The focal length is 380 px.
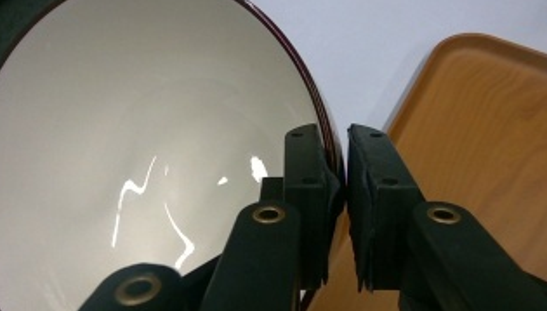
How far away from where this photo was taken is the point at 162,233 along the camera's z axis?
16.8 centimetres

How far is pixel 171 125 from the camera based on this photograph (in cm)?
16.8

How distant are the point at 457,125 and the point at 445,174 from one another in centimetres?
4.0

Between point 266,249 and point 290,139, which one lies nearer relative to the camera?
point 266,249

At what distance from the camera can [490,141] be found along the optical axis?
0.788ft

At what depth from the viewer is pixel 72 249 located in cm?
16.1

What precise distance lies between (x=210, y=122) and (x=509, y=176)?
19.0 cm

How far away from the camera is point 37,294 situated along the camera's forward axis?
146 millimetres

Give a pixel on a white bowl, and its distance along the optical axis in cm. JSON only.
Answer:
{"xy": [131, 167], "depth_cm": 17.2}

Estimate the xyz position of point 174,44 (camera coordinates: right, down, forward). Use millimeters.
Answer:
(-38, -43, 151)

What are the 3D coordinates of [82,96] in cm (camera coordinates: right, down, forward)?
(-7.8, -2.4, 16.3)

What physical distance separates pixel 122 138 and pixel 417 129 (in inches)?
7.25

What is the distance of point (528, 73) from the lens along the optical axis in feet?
0.86

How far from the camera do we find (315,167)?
0.09 metres

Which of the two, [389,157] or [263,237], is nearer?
[263,237]

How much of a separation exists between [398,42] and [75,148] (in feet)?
0.79

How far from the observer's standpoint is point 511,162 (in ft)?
0.76
